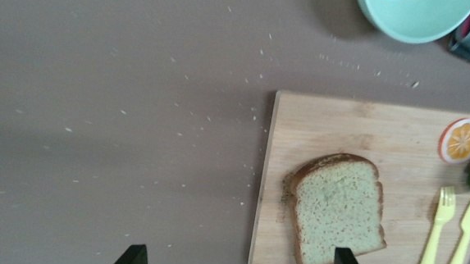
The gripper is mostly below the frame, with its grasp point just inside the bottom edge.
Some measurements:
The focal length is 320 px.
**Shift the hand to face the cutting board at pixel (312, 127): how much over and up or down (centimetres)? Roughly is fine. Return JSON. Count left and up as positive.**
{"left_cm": -6, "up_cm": 5}

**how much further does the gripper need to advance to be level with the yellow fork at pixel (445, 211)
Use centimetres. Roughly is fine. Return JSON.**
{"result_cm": 23}

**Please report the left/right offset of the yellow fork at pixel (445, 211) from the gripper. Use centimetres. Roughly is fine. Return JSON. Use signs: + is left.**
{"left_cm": -24}

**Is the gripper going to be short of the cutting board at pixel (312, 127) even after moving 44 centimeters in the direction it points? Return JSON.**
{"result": false}

